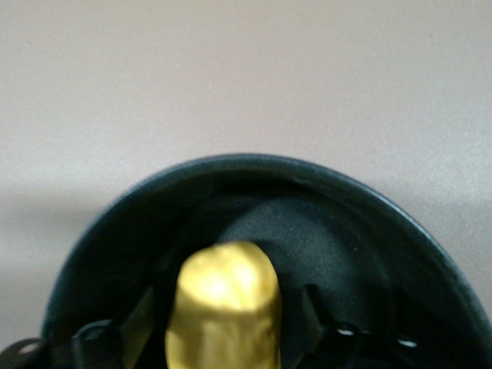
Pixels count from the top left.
### In the wrist camera image, what side-to-side and up-down translation aligns the tool tip with the pot near <354, 254>?
74 mm to the right / 18 mm up

### Tell the distance of the fingers tips to the yellow potato near <225, 308>.
17 mm

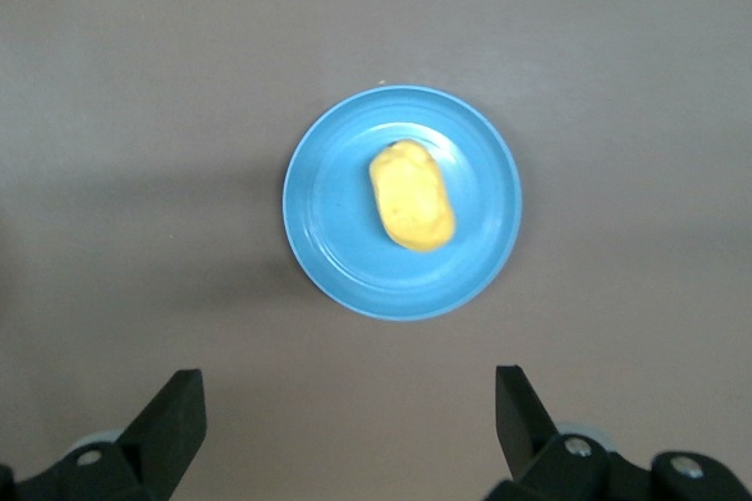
### In the wrist camera image, what side-to-side and up-down translation aligns the tool tip with the potato near <412, 194>?
35 mm to the right / 35 mm up

### Tell the distance of the fingers tips to the plate near <335, 252>.
266 mm

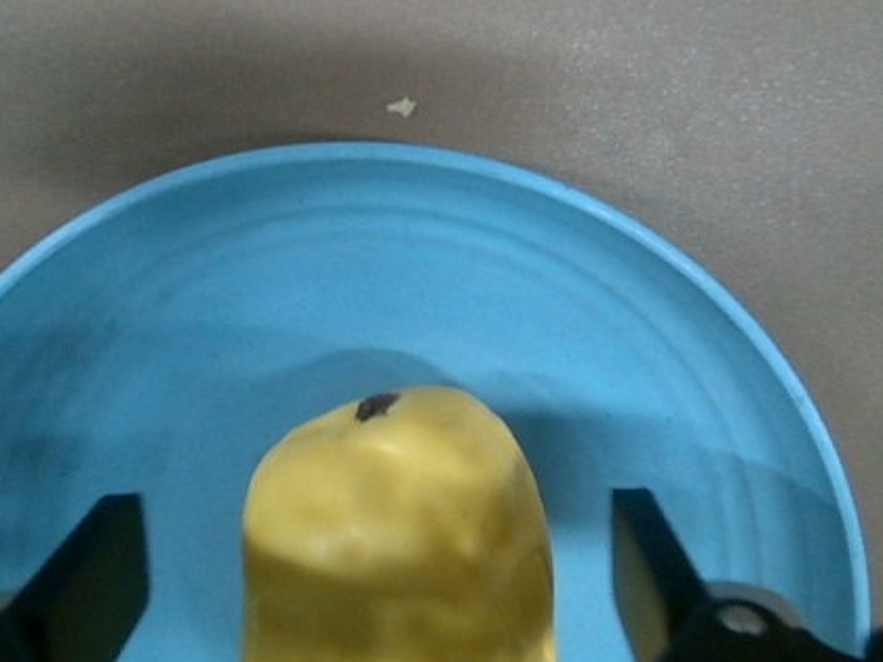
### Tell the distance of the fingers tips to the potato near <397, 557>.
37 mm

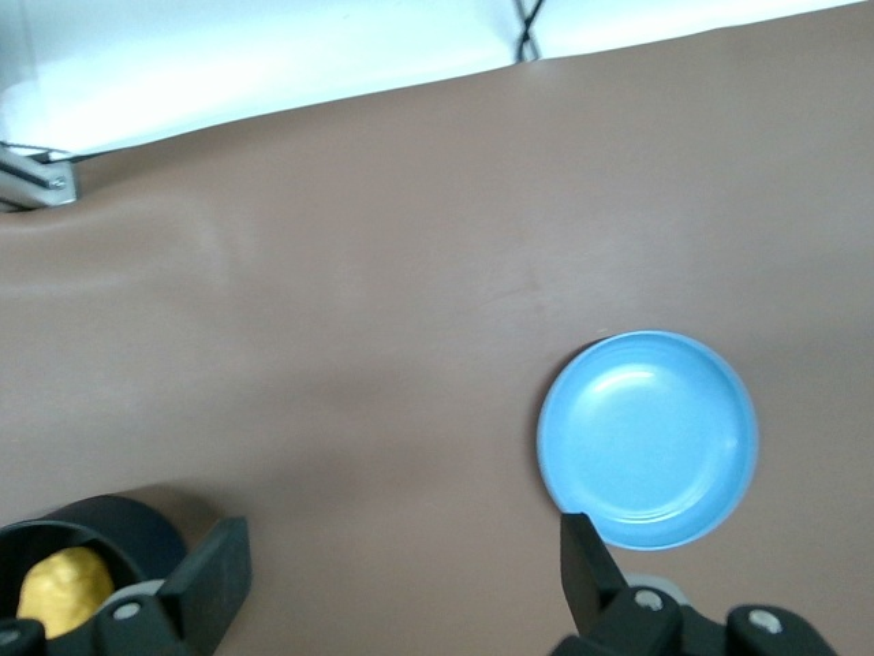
### Tell the distance of the fingers tips to the potato near <60, 589>.
438 mm

